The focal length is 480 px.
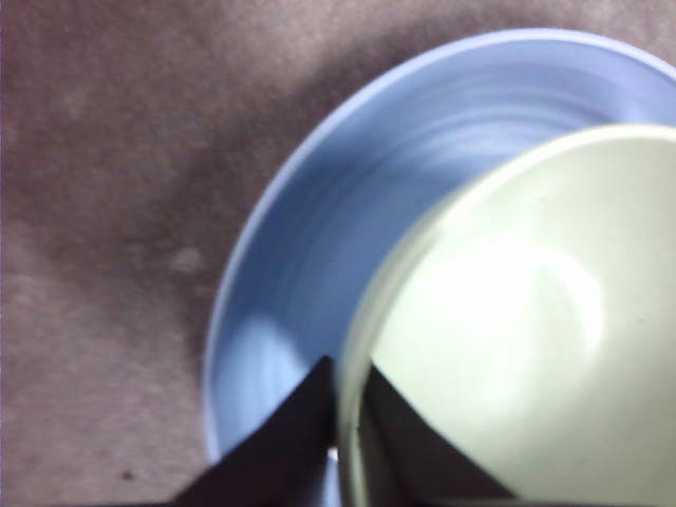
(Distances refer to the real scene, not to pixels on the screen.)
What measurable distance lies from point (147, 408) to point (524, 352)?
0.406 feet

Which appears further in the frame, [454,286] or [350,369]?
[454,286]

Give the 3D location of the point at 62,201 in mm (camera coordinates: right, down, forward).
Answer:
(-81, -15, 138)

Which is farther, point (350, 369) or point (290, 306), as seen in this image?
point (290, 306)

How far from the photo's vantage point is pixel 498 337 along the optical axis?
0.161 metres

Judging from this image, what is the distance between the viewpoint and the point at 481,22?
159mm

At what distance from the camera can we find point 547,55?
0.147m

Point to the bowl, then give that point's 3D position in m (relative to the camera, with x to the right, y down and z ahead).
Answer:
[528,318], at (0.062, 0.022, 0.163)

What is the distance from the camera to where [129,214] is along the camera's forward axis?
0.466 ft

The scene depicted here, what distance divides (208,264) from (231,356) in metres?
0.031

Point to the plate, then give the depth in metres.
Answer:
(318, 231), 0.145 metres

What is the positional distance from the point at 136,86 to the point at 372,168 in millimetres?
72

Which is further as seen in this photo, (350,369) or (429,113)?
(429,113)

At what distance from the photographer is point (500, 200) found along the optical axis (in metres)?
0.139

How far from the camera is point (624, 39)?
0.171 metres

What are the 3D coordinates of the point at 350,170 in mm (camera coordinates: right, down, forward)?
(1, -25, 145)

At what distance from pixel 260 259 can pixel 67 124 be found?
6.7 centimetres

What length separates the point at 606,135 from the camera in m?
0.112

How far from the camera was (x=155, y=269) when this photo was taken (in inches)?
5.72
